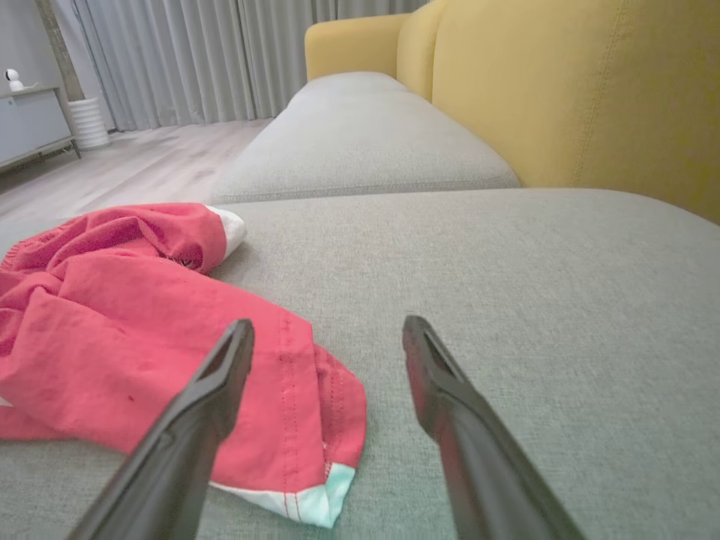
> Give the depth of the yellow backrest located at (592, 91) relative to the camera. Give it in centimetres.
Approximately 53.6 cm
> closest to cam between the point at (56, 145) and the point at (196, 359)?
The point at (196, 359)
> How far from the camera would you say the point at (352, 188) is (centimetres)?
Approximately 62.0 cm
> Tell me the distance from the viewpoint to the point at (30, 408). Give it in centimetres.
Approximately 15.9 cm
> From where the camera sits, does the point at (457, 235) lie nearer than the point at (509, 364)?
No
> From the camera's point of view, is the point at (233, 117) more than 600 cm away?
No
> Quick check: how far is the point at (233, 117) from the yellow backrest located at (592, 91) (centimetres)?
Approximately 363.7 cm
